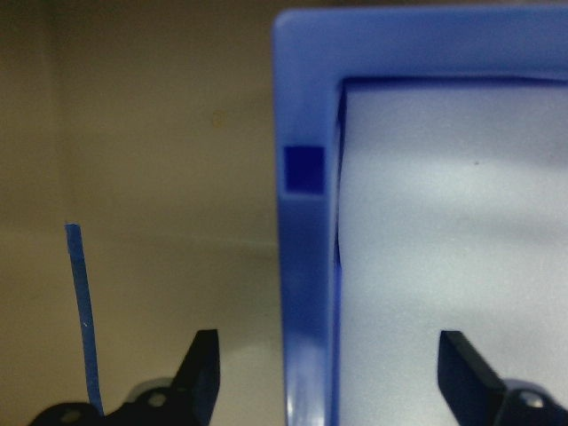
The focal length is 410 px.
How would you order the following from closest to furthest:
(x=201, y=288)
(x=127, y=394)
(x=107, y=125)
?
(x=107, y=125) < (x=201, y=288) < (x=127, y=394)

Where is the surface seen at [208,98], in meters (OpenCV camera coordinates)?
(-0.043, -0.062, 0.221)

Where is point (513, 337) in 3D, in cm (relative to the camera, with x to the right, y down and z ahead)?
(11.8, 6.5, 21.5)

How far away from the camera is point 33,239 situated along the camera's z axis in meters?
0.261

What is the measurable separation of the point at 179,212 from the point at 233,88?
0.080 meters

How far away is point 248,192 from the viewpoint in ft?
0.774

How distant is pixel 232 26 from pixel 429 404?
9.16 inches

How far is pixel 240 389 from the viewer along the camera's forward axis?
0.282 meters

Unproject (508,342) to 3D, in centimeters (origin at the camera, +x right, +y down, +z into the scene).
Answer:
(11.6, 6.8, 21.6)

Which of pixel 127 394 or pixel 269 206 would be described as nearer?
pixel 269 206

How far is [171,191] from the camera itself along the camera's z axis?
24.1 cm

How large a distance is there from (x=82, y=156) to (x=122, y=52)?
2.55 inches

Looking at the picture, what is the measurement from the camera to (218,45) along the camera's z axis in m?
0.212

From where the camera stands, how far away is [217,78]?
0.217 metres

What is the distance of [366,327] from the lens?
22.5 cm

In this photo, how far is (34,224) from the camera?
0.844 feet

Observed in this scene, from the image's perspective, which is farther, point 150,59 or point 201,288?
point 201,288

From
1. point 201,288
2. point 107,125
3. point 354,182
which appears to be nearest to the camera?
point 354,182

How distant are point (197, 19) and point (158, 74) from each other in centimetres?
3.6

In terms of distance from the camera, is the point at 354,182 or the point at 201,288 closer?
the point at 354,182

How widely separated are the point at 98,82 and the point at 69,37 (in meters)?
0.026

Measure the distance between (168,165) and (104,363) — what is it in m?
0.155

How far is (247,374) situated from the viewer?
277 millimetres
